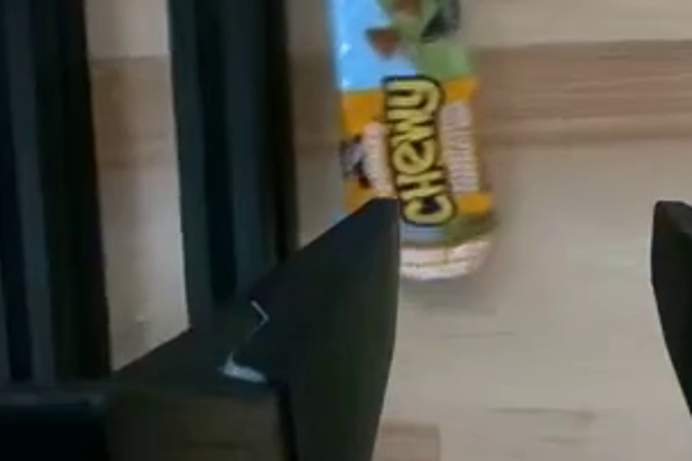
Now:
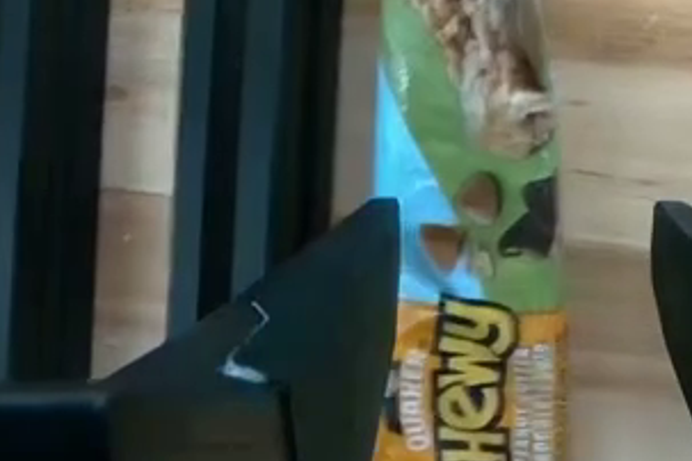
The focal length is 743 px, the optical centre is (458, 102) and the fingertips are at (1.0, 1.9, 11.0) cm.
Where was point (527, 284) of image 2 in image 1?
[444, 59]
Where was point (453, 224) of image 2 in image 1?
[388, 26]
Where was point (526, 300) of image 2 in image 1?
[445, 70]
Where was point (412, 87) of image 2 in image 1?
out of view
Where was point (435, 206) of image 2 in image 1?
[373, 16]
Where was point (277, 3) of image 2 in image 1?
out of view
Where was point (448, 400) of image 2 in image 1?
[400, 155]
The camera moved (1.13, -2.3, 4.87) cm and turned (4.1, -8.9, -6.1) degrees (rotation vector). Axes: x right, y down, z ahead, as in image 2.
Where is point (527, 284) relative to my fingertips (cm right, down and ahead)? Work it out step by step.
In image 1: (444, 59)
Lens distortion: small
With the camera's turn undone = (444, 59) rotated by (-4.1, 8.9, 6.1) degrees = (562, 117)
Parallax in y = 117 - 284 = -167 px
Pixels from centre = 117 - 102 = 15 px
Depth = (focal length × move down - pixels from centre × move ahead) / parallax = (743 × (-2.3) - 15 × 4.87) / (-167) = (-1708.9 - 73.05) / (-167) = -1781.95 / (-167) = 10.7 cm
Right of the camera = (x - centre x) × depth / focal length = (527 - 458) × 10.7 / 743 = 1.0 cm
Down from the camera = (y - centre y) × depth / focal length = (284 - 102) × 10.7 / 743 = 2.6 cm
Offset = (right, down, depth) - fingertips = (1.0, 2.6, 10.7) - (1.0, 1.9, 11.0) = (0.0, 0.7, -0.3) cm
Between the fingers? yes
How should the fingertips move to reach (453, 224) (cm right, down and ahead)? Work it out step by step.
In image 1: (388, 26)
Lens distortion: small
With the camera's turn undone = (388, 26) rotated by (-4.1, 8.9, 6.1) degrees = (509, 79)
Parallax in y = 79 - 224 = -145 px
Pixels from centre = 79 - 102 = -23 px
Depth = (focal length × move down - pixels from centre × move ahead) / parallax = (743 × (-2.3) - (-23) × 4.87) / (-145) = (-1708.9 - (-112.01)) / (-145) = -1596.89 / (-145) = 11.0 cm
Right of the camera = (x - centre x) × depth / focal length = (453 - 458) × 11.0 / 743 = -0.1 cm
Down from the camera = (y - centre y) × depth / focal length = (224 - 102) × 11.0 / 743 = 1.8 cm
Offset = (right, down, depth) - fingertips = (-0.1, 1.8, 11.0) - (1.0, 1.9, 11.0) = (-1.1, -0.1, 0.0) cm
Between the fingers? yes
